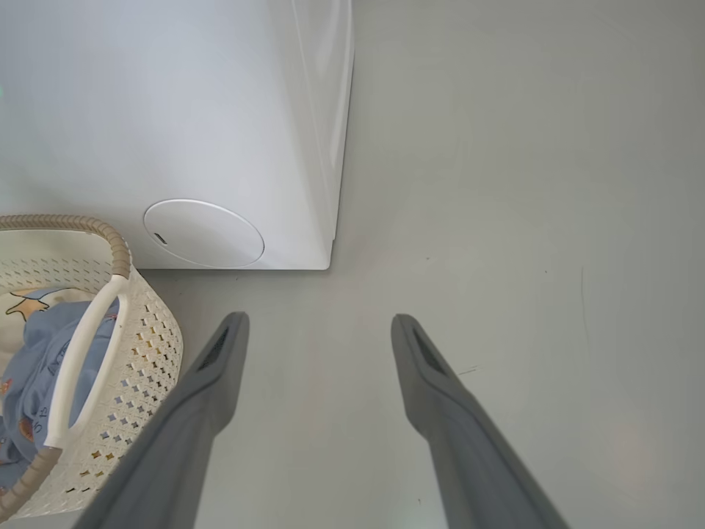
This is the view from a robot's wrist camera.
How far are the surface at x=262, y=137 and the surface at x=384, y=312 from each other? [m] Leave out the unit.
0.20
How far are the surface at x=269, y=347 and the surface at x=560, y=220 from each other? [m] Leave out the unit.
0.31
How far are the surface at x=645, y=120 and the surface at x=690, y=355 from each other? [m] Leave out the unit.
0.29
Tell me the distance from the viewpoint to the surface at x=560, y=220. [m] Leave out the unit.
0.38
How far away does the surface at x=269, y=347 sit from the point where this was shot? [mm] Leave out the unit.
335
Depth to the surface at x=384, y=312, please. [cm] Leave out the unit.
34
